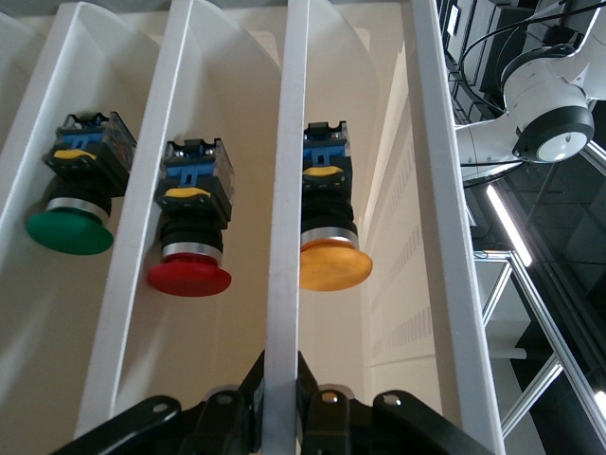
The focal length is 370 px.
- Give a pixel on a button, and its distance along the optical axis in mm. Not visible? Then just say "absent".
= (331, 242), 156 mm
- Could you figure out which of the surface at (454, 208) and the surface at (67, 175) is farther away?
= surface at (67, 175)
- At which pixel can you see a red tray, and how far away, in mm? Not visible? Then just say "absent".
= absent
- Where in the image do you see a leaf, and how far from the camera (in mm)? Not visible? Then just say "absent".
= absent
